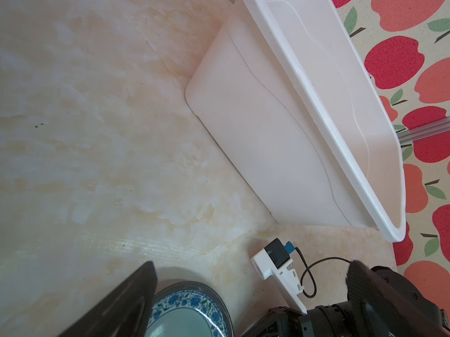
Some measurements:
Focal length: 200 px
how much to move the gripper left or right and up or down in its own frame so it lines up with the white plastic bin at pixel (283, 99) 31 mm right, then 47 mm up
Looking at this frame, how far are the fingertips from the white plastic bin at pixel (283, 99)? 152 mm
